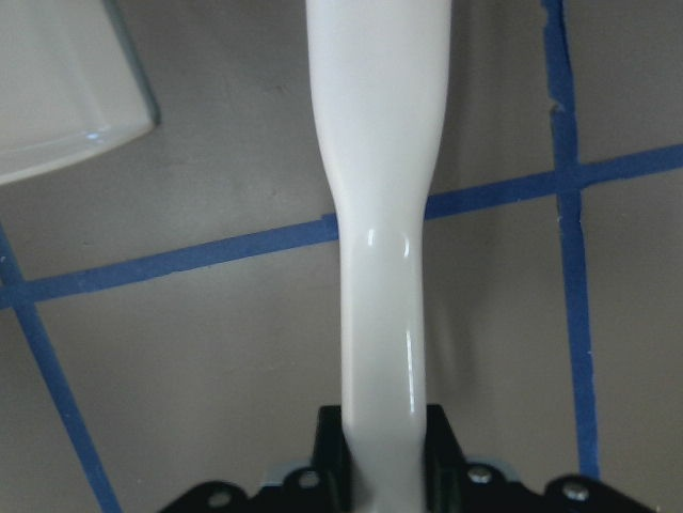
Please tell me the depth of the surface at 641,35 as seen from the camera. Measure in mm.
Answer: Its depth is about 189 mm.
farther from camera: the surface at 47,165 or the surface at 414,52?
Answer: The surface at 47,165 is the more distant one.
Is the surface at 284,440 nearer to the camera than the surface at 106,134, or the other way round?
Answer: The surface at 106,134 is nearer the lens.
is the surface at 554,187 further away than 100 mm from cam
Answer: Yes.
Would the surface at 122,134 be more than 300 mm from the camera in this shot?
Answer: No.
